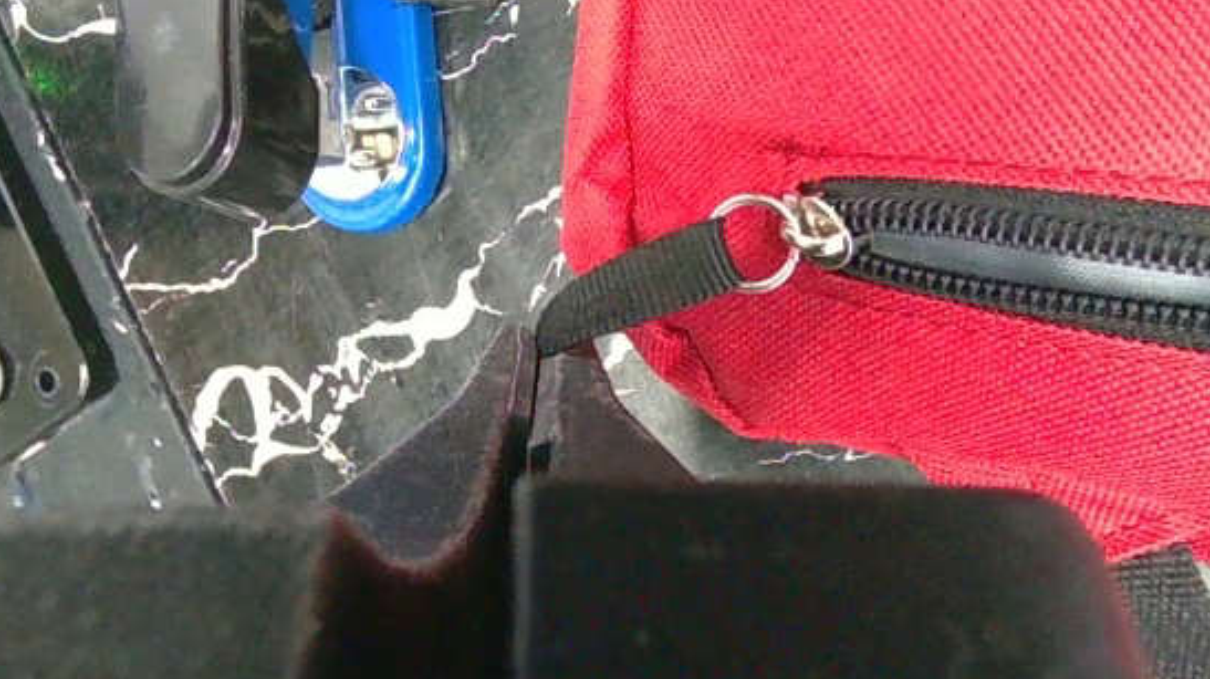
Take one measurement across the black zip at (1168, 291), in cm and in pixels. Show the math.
True size ≈ 1.6 cm
Edges: (1160, 341), (1183, 208)
Apparent size = √((1183 − 1160)² + (341 − 208)²) = 135 px
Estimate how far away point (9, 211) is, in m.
0.25
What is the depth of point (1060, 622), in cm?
3.2
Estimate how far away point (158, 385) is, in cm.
24.4
